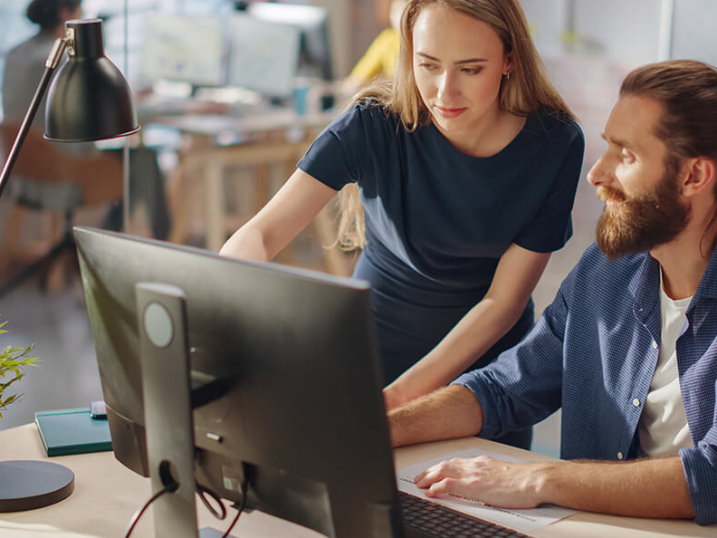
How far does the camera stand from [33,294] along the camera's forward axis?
4.19 m

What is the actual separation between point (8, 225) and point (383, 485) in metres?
3.10

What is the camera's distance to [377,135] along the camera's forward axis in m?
2.25

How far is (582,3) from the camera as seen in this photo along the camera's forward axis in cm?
365

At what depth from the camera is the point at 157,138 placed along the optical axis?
479 centimetres

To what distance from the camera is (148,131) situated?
4720 millimetres

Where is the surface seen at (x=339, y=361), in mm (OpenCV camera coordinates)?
(-21, 99, 1218)

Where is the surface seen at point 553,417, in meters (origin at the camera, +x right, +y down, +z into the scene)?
(0.67, 0.51, 3.88)

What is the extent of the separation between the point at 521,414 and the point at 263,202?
3.62 meters

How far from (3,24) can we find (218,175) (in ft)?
4.80

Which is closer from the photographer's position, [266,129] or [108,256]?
[108,256]

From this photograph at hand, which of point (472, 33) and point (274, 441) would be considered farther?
point (472, 33)

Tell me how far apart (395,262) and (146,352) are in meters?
1.06

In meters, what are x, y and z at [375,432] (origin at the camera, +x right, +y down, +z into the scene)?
(0.02, 0.18, 1.22)

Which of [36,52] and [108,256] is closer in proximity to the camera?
[108,256]

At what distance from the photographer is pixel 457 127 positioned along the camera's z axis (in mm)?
2078

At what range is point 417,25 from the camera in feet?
6.81

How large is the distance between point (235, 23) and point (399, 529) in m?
4.43

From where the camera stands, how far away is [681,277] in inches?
70.5

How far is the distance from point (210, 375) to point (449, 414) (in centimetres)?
64

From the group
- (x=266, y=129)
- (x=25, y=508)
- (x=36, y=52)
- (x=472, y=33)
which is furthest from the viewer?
(x=266, y=129)

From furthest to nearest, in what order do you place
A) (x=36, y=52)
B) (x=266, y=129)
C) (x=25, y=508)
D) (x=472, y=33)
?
(x=266, y=129) > (x=36, y=52) > (x=472, y=33) > (x=25, y=508)

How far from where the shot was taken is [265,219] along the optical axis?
2.24 m
